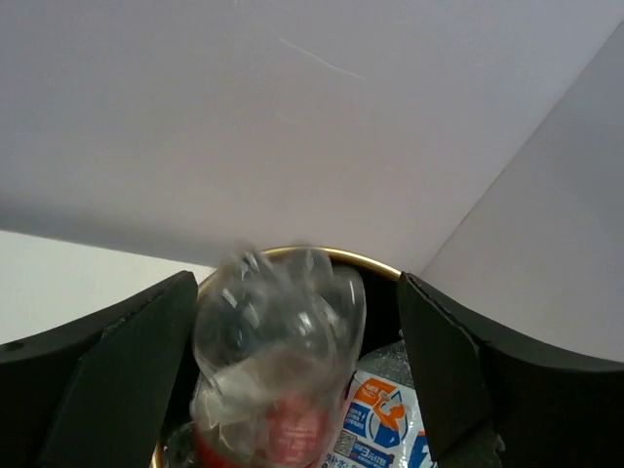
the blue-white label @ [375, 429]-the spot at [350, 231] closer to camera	the blue-white label @ [375, 429]
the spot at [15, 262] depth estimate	18 in
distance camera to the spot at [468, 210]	24 in
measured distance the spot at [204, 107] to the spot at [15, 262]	12 in
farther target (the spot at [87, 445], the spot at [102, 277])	the spot at [102, 277]
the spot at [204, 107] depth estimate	17 in
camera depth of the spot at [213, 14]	15 in
